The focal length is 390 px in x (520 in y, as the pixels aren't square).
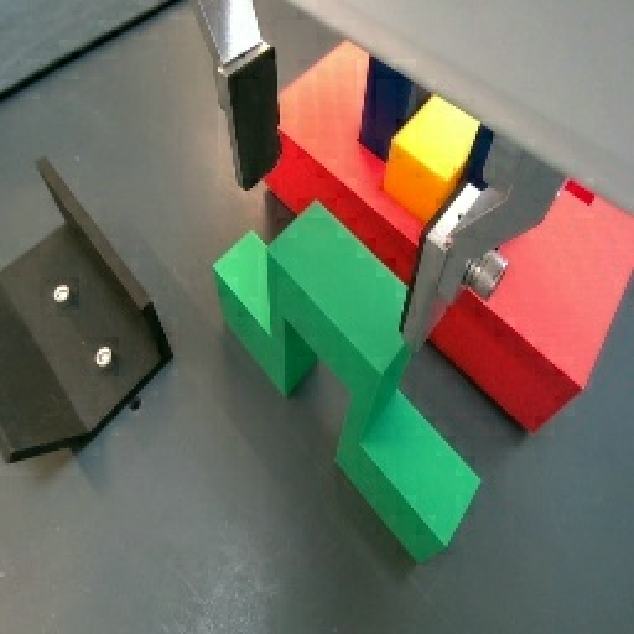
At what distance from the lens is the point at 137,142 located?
1.073 ft

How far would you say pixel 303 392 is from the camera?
0.788 feet

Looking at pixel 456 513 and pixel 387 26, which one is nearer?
pixel 387 26

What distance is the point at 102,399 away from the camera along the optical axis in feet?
0.743

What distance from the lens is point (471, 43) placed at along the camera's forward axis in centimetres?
6.3

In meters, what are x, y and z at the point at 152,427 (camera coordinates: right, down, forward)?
(-0.093, 0.049, 0.228)

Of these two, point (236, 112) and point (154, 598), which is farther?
point (154, 598)

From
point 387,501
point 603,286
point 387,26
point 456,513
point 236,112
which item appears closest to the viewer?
point 387,26

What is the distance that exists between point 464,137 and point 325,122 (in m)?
0.091

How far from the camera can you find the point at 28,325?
244 mm

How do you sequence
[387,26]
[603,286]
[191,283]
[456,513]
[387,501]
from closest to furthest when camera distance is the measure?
1. [387,26]
2. [456,513]
3. [387,501]
4. [603,286]
5. [191,283]

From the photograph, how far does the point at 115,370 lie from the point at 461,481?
200 mm

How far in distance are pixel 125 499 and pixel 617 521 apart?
0.902 ft

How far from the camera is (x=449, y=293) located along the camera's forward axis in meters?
0.113

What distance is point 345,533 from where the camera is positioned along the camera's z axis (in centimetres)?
20.8

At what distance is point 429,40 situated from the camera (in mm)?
68

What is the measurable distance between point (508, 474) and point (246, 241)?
18.5 centimetres

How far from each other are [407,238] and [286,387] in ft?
0.316

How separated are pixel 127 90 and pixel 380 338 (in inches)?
13.03

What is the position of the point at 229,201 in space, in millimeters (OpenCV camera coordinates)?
(-63, -68, 303)

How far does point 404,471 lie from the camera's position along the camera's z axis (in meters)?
0.178

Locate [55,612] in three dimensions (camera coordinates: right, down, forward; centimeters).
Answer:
(-12.5, 10.9, 18.9)

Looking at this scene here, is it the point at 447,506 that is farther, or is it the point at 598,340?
the point at 598,340
